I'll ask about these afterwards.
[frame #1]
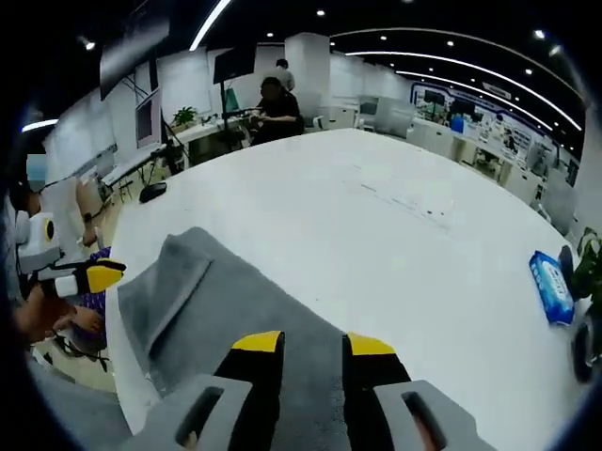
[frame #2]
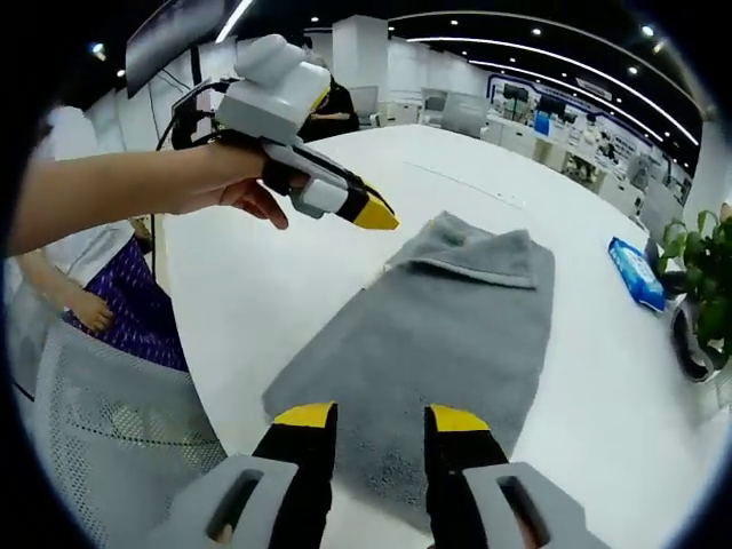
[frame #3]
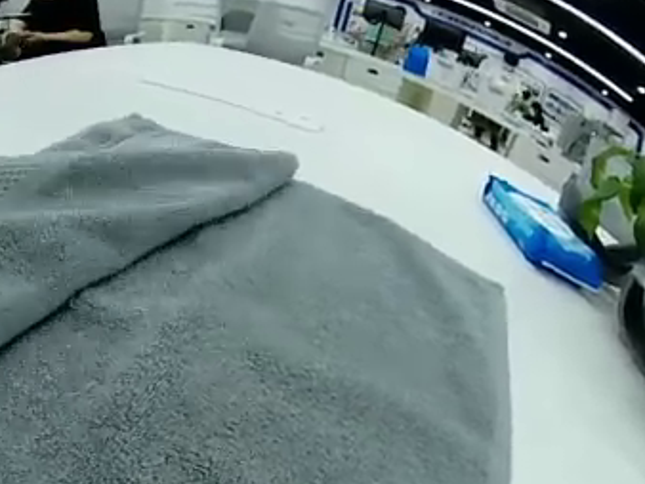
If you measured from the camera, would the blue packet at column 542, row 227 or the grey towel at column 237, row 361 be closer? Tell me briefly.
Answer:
The closer one is the grey towel.
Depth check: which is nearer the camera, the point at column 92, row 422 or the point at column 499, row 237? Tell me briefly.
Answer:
The nearer one is the point at column 92, row 422.
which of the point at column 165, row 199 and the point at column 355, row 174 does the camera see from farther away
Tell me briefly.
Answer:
Farther: the point at column 355, row 174
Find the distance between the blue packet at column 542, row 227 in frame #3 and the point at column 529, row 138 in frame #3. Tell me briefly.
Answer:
~235.6 cm
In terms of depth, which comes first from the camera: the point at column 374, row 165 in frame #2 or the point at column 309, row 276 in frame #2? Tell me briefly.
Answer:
Looks like the point at column 309, row 276 in frame #2.
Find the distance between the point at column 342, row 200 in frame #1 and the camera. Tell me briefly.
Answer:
Its depth is about 37.7 cm.
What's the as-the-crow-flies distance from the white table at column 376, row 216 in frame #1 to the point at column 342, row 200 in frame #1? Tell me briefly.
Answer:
About 7.7 cm, straight-line.
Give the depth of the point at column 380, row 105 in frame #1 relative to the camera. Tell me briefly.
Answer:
The camera is 192.3 cm from the point at column 380, row 105 in frame #1.
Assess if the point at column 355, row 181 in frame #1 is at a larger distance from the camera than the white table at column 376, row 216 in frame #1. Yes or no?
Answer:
yes
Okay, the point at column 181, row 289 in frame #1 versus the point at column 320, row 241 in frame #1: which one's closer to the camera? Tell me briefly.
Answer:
The point at column 181, row 289 in frame #1 is nearer.
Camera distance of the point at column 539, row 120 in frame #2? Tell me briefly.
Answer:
183.2 cm or so.
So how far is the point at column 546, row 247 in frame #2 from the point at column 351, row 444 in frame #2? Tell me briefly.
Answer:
About 37.8 cm apart.
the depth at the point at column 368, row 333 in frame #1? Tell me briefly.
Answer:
That's 18.4 cm.
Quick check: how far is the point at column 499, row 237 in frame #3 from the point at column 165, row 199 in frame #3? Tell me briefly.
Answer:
Close to 33.7 cm.
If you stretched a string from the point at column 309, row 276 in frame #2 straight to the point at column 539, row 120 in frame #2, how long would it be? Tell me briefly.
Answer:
I get 325.1 cm.
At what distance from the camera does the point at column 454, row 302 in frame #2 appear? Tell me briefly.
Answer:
Depth: 23.0 cm.
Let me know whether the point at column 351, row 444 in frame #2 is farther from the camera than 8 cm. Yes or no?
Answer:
yes
